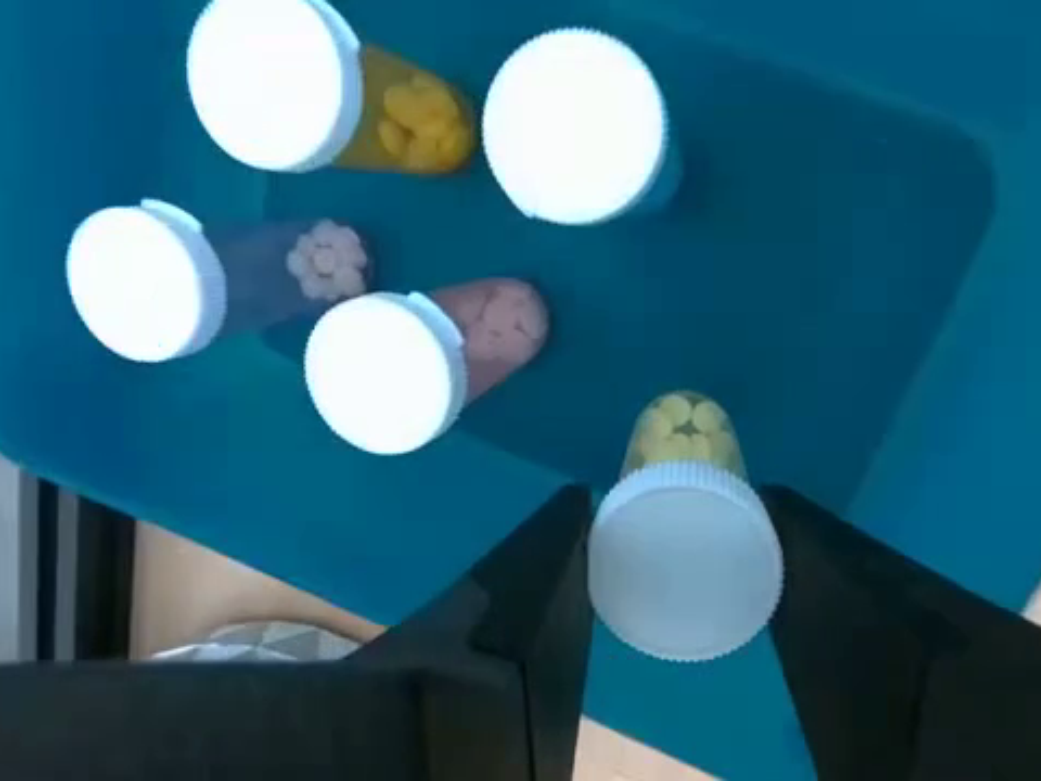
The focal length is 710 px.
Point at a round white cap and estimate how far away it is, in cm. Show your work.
Pixel: (274, 72)
Edges: (189, 85), (361, 85)
Size in the image = 361 − 189 = 172 px
Real size ≈ 2.6 cm
Distance from the camera = focal length × real size ÷ size in the image = 710 × 2.6 ÷ 172 = 10.7 cm
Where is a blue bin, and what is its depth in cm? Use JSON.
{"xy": [929, 270], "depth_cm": 15.2}
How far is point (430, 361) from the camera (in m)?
0.109
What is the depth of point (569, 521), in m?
0.091
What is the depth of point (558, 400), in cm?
17.4
